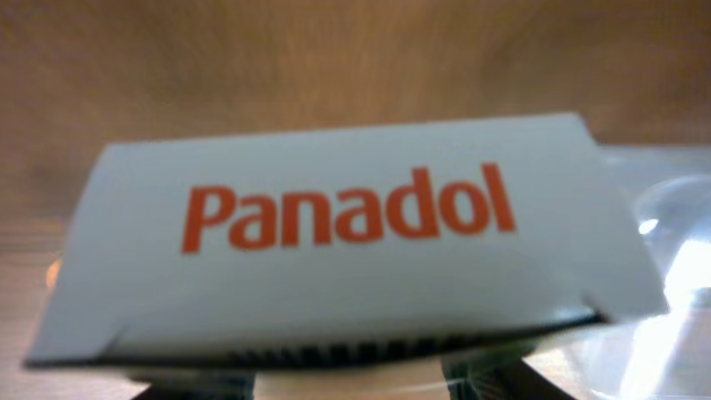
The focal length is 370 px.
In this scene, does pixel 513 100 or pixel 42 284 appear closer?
pixel 513 100

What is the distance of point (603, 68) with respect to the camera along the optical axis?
7.39 inches

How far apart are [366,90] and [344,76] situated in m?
0.01

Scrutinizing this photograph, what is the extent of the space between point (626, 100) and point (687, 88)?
3.1 cm

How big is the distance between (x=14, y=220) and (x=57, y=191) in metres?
0.04

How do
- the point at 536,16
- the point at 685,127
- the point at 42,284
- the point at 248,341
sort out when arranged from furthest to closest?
the point at 42,284
the point at 685,127
the point at 536,16
the point at 248,341

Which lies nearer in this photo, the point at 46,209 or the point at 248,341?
the point at 248,341

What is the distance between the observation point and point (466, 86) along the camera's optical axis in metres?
0.19

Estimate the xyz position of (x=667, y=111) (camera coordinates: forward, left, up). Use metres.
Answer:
(0.196, -0.168, 0.048)

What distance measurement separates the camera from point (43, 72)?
0.19 metres

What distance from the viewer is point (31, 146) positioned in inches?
7.94

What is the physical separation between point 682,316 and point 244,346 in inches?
12.38

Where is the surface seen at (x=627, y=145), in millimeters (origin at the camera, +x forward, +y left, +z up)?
(203, -152, 31)

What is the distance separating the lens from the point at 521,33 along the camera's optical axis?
0.595 ft

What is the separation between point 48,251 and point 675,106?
37.4 centimetres

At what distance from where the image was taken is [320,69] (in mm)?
188

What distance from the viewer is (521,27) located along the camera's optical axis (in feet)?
0.59

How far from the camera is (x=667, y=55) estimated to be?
18.6 centimetres

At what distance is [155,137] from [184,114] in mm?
22

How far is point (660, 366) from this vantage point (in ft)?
0.87

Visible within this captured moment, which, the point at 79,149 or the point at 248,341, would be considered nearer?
the point at 248,341

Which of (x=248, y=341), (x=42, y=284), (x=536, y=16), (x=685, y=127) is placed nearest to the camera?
(x=248, y=341)

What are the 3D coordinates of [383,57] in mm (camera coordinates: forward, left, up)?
(186, -14, 72)
